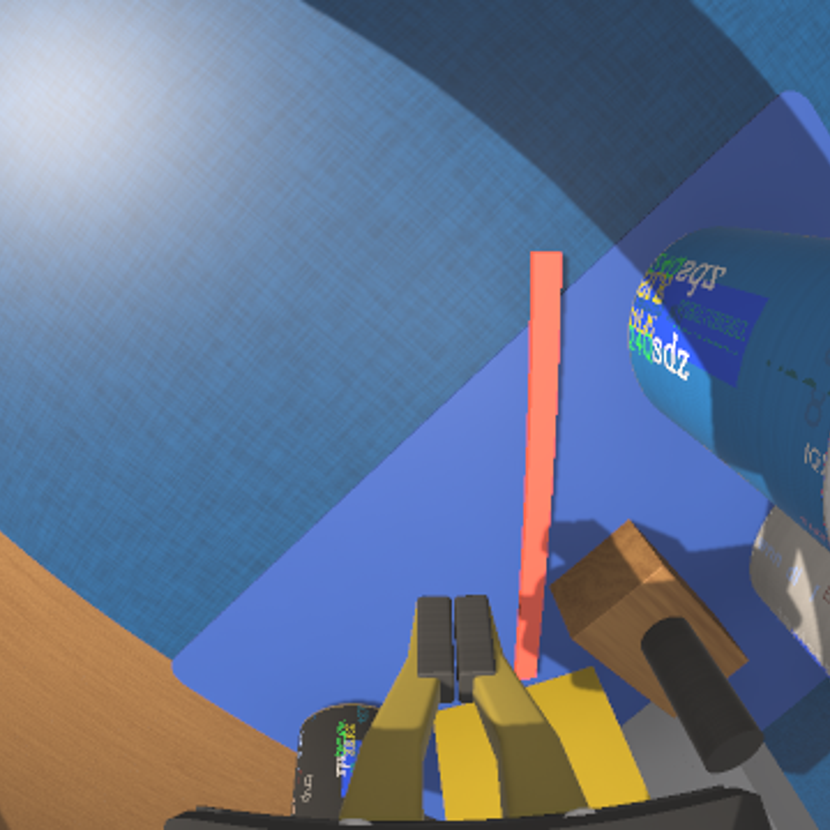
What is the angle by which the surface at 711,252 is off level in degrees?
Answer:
90°
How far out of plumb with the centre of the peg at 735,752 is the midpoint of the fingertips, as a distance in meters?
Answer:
0.10 metres
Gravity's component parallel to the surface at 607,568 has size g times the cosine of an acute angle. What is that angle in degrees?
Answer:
0°
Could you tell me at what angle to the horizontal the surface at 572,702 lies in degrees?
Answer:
90°
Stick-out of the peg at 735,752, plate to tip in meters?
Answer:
0.06 metres
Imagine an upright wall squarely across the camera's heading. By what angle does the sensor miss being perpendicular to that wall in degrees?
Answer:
20°
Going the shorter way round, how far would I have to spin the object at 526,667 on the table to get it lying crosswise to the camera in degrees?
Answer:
88°
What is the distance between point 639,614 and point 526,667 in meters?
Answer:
0.06 metres
